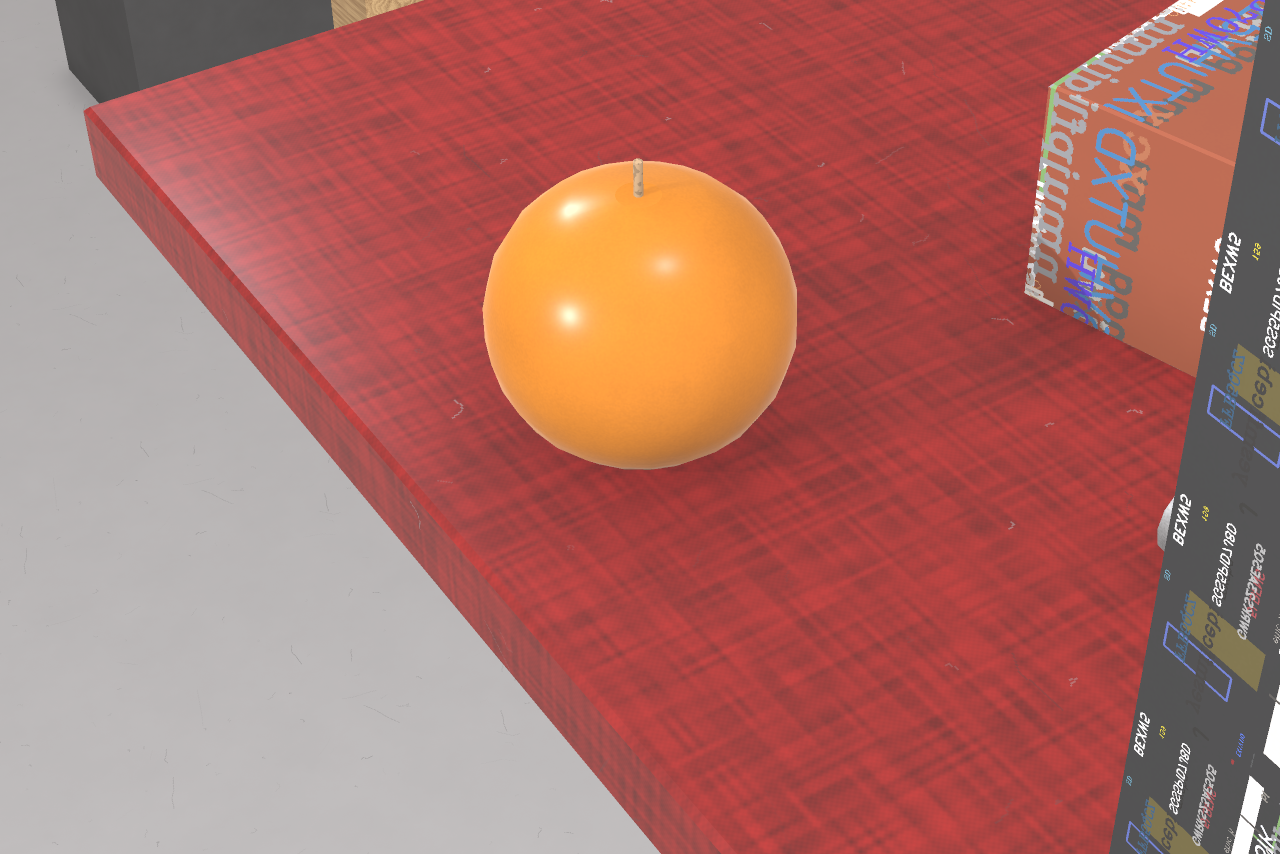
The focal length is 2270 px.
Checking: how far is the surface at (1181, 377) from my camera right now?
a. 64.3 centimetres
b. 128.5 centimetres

a.

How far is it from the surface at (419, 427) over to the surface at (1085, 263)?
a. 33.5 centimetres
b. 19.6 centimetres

b.

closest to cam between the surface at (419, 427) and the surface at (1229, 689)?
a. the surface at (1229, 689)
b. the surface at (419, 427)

a.

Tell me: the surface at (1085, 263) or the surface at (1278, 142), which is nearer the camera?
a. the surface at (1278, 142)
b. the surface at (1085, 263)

a.

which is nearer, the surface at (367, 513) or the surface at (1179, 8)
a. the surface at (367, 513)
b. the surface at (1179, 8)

b.

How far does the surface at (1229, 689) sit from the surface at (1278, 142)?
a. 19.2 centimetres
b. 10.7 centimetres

b.

